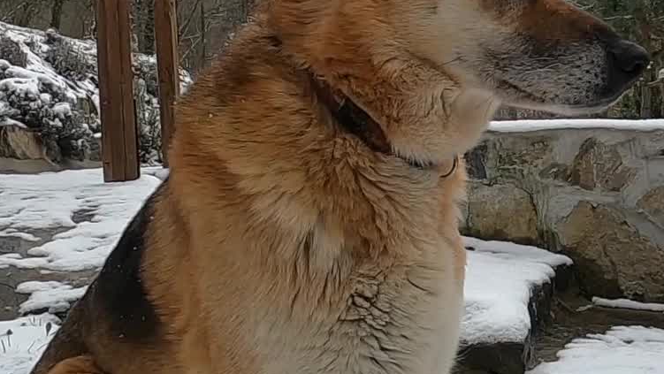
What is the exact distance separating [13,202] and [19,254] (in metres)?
1.83

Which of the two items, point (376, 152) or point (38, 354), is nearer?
point (376, 152)

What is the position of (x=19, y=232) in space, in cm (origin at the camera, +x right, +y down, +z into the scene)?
(-200, 29, 495)

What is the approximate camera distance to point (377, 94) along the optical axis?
5.03ft

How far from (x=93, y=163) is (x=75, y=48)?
249 centimetres

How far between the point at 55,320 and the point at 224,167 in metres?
2.19

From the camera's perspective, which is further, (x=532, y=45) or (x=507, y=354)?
(x=507, y=354)

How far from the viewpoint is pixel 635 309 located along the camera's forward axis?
3448 mm

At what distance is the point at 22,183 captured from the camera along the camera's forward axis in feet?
23.0

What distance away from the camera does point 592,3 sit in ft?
32.5

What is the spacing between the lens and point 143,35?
15.2 m

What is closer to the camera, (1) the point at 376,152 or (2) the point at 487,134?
(1) the point at 376,152

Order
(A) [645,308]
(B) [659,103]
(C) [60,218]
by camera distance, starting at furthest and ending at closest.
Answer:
(B) [659,103], (C) [60,218], (A) [645,308]

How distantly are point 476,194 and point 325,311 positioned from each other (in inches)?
112

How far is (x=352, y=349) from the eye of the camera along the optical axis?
1425mm

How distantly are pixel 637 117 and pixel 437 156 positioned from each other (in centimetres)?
987

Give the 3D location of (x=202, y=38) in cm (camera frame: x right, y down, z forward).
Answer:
(-291, -338, 1661)

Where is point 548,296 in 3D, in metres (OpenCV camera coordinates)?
(1.04, 0.53, 3.38)

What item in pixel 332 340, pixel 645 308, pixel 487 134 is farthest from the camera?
pixel 487 134

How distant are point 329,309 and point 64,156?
9961 mm

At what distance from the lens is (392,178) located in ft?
5.03

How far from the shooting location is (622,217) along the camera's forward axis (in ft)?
11.6

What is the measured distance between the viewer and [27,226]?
202 inches
